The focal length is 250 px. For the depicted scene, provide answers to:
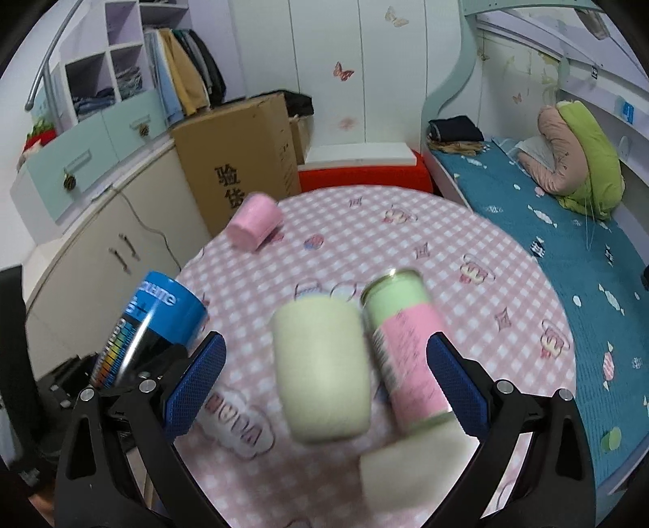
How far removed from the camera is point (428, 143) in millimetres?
1288

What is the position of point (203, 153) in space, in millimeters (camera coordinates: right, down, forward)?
(-502, -460, 883)

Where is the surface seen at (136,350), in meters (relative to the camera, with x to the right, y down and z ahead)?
(-0.130, 0.059, 0.129)

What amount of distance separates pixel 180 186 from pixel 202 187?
107 mm

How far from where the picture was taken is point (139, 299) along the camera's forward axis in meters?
0.148

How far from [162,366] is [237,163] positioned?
956mm

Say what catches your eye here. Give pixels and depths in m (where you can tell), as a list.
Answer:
- cardboard box (239, 163): 0.920 m
- pink cup (253, 227): 0.334 m
- bed (568, 227)
- cream cabinet (97, 252)
- red bench (365, 178): 1.304 m
- round table (467, 227): 0.348 m

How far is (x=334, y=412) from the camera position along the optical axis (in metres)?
0.144

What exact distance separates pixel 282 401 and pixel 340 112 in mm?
1604

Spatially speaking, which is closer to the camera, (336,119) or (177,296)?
(177,296)

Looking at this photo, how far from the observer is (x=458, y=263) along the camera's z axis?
300 mm

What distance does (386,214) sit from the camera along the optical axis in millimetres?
390

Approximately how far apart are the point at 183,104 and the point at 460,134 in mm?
1452

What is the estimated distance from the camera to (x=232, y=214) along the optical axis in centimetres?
111.8

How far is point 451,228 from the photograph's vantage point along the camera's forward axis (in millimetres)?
350

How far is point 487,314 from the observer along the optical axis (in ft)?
0.790

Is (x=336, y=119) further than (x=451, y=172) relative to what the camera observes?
Yes

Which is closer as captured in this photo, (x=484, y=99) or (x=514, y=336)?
(x=514, y=336)
